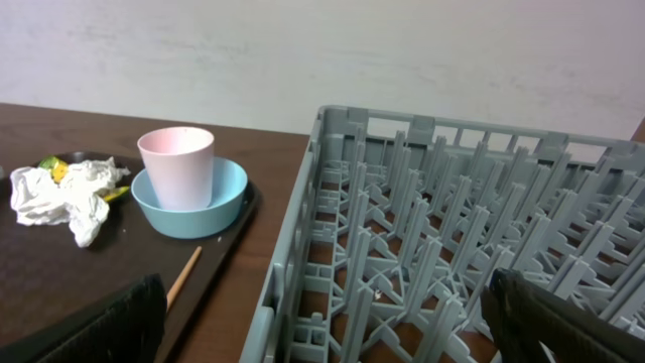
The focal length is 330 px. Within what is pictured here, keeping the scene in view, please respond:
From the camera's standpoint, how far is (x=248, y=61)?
22.05 inches

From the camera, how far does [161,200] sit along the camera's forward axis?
1.128ft

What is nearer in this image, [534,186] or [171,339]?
[171,339]

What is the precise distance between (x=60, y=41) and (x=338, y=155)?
20.75 inches

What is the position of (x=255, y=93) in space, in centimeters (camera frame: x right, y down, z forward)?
(-11.5, -15.5, 58.6)

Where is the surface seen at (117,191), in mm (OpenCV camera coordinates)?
(-229, 12, 368)

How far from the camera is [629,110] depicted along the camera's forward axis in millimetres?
558

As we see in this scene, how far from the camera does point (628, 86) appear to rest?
1.772 ft

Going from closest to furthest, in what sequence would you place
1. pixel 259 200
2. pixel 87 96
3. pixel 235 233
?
pixel 235 233 < pixel 259 200 < pixel 87 96

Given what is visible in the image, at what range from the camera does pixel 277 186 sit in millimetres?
447

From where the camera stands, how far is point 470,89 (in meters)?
0.558

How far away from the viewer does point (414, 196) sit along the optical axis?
34.6 cm

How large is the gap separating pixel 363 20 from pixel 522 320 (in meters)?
0.525

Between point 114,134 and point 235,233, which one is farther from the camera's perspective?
point 114,134

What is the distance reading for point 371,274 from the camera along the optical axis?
1.006 feet

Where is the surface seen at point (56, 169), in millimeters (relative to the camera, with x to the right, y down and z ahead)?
(-311, -12, 383)

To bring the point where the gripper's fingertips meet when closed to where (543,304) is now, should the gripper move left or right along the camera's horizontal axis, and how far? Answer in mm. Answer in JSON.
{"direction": "right", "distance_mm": 50}

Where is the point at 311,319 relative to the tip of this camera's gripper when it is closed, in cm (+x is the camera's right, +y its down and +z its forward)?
(-0.6, 7.5, 16.3)

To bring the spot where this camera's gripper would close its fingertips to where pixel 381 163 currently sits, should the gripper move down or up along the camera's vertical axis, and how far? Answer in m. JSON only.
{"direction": "up", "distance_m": 0.059}

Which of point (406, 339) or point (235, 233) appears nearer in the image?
point (406, 339)

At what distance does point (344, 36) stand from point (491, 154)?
29.3cm

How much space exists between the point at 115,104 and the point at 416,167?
560 mm

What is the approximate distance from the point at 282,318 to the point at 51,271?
0.770ft

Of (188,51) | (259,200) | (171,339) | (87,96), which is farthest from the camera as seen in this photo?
(87,96)

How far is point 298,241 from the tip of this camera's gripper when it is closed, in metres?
0.153

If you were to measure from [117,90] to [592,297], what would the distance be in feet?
2.457

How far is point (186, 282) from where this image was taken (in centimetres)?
29.0
